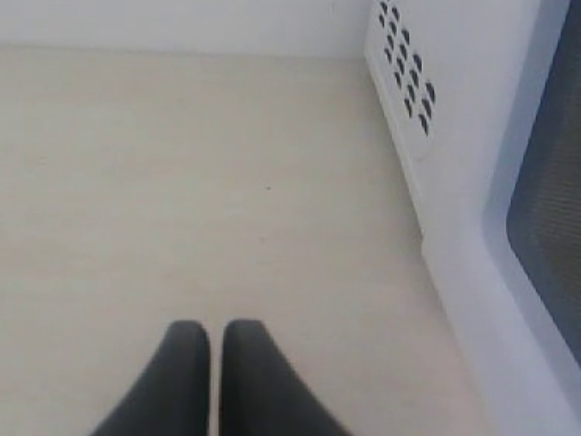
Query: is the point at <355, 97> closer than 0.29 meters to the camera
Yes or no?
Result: no
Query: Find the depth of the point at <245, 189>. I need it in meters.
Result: 0.488 meters
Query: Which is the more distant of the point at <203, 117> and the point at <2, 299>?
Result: the point at <203, 117>
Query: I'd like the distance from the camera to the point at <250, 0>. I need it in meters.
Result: 0.615 meters
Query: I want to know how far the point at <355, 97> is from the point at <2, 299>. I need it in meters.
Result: 0.324 meters
